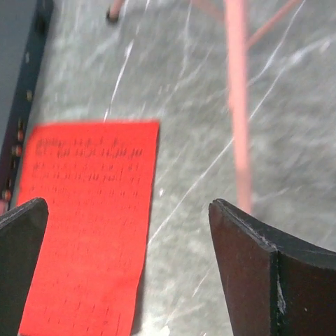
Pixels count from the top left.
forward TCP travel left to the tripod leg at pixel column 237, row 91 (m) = 0.123
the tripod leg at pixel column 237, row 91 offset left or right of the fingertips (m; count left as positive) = -0.085
